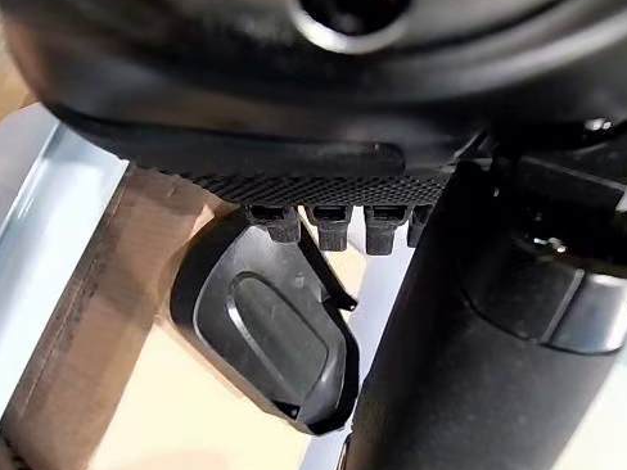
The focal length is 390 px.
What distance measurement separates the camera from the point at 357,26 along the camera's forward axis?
47 millimetres

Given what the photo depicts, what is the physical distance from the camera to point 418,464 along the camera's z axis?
6.7cm

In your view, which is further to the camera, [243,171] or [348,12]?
[243,171]

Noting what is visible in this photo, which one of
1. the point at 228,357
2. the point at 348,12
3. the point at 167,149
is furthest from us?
the point at 228,357

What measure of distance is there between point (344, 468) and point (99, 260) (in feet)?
1.165

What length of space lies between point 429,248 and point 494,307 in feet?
0.049

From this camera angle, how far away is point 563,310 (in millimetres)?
52

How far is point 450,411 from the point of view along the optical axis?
63 mm

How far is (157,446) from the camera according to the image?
12.45 inches

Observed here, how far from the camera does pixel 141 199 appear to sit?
377 mm

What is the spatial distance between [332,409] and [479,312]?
43.5 cm

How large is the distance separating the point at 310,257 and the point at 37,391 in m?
0.256

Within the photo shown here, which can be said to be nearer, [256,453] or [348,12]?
[348,12]

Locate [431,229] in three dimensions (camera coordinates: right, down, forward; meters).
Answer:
(0.021, -0.001, 0.067)

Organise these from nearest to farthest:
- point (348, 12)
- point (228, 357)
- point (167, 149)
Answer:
point (348, 12), point (167, 149), point (228, 357)

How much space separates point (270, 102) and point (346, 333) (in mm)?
419

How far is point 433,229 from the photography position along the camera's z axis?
2.60 inches

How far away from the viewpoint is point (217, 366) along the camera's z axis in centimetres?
33.0

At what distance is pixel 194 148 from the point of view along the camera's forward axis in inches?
2.57

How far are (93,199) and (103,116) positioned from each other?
156mm

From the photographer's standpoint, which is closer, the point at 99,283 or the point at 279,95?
the point at 279,95

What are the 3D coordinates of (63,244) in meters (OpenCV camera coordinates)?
(-0.114, 0.006, 0.197)

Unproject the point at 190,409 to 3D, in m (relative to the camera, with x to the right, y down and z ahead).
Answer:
(-0.104, 0.149, 0.334)
